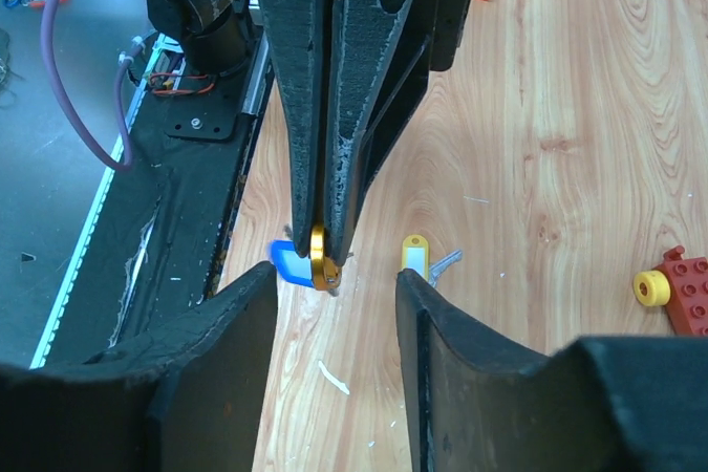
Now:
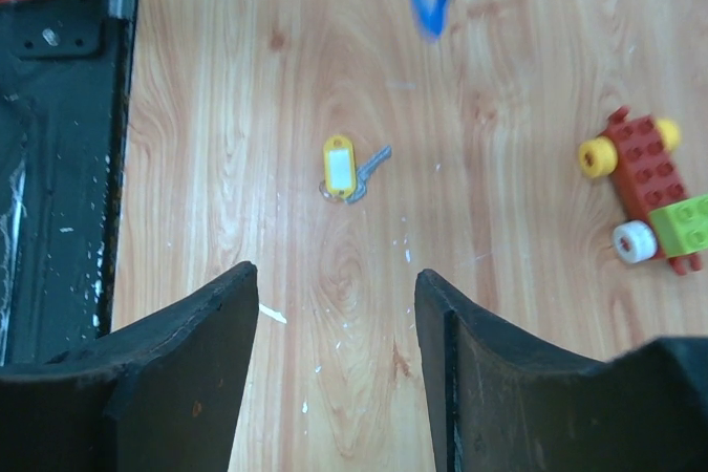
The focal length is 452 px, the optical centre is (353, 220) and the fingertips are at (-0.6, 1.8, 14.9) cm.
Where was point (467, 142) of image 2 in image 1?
[530, 257]
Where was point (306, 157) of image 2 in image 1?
[386, 250]
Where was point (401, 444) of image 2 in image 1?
out of view
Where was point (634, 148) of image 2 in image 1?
[687, 285]
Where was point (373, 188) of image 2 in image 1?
[443, 285]
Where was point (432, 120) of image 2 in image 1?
[501, 233]
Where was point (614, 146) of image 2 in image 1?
[668, 280]
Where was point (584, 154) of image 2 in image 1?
[639, 284]
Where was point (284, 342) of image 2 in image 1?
[345, 412]
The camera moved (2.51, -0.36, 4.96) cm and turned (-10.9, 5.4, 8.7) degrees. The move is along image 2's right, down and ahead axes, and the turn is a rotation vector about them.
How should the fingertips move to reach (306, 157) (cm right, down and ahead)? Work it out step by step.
In image 1: (386, 250)
Lens distortion: small
Without the rotation = (386, 250) rotated by (10.9, -5.4, -8.7) degrees = (341, 162)
Parallax in x = 341 - 306 = 35 px
Pixels from centre = 341 - 353 = -12 px
Depth = (focal length × move right - pixels from centre × move ahead) / parallax = (452 × 2.51 - (-12) × 4.96) / 35 = (1134.52 - (-59.52)) / 35 = 1194.04 / 35 = 34.1 cm
Right of the camera = (x - centre x) × depth / focal length = (306 - 353) × 34.1 / 452 = -3.5 cm
Down from the camera = (y - centre y) × depth / focal length = (157 - 220) × 34.1 / 452 = -4.8 cm
Offset = (right, down, depth) - fingertips = (-3.5, -4.8, 34.1) - (-0.6, 1.8, 14.9) = (-2.9, -6.6, 19.2) cm
If I closed now, would that point be between the fingertips? no
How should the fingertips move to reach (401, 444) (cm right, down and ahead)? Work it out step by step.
In image 1: out of view, so can't triangulate
Estimated depth ≈ 29.8 cm
Right of the camera = (x - centre x) × depth / focal length = (401 - 353) × 29.8 / 452 = 3.2 cm
Down from the camera = (y - centre y) × depth / focal length = (444 - 220) × 29.8 / 452 = 14.8 cm
Offset = (right, down, depth) - fingertips = (3.2, 14.8, 29.8) - (-0.6, 1.8, 14.9) = (3.8, 13.0, 14.9) cm
If I closed now, would that point be between the fingertips? no
